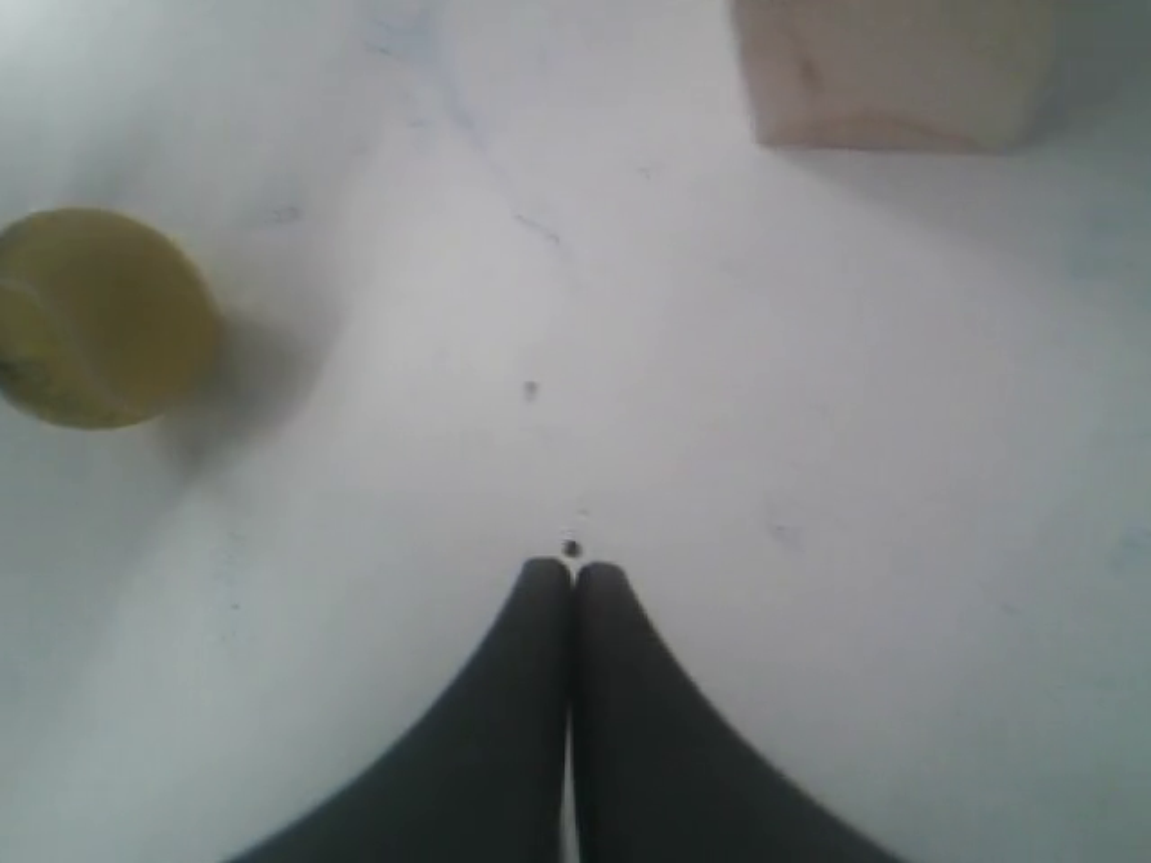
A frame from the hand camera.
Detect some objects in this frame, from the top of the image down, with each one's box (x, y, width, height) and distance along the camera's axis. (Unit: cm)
beige block: [730, 0, 327, 151]; 19.4 cm
yellow tennis ball: [0, 209, 223, 219]; 22.8 cm

